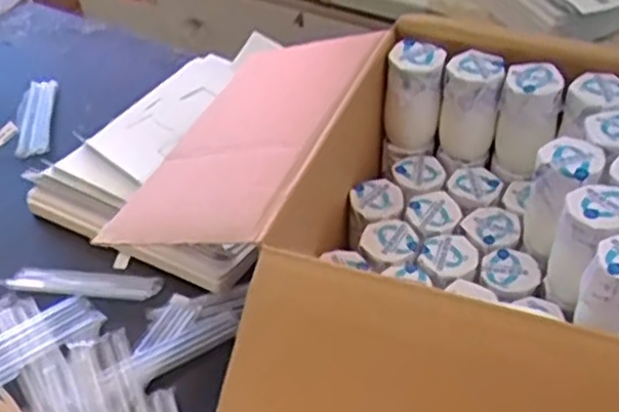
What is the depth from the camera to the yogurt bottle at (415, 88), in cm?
72.6
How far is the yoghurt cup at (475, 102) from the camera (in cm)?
71.5
